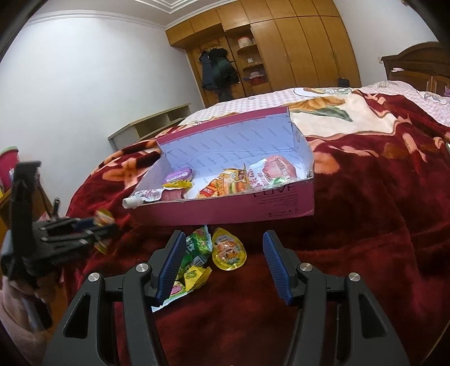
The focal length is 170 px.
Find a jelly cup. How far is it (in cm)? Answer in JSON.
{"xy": [227, 250], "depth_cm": 17.9}
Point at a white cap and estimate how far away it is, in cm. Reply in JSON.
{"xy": [131, 202], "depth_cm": 21.3}
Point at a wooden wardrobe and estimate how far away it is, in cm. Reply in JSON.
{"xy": [281, 48], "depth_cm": 190.6}
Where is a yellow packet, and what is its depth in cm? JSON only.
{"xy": [197, 277], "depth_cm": 15.4}
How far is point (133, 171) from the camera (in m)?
0.462
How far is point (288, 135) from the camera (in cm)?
28.1
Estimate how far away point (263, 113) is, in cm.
26.5
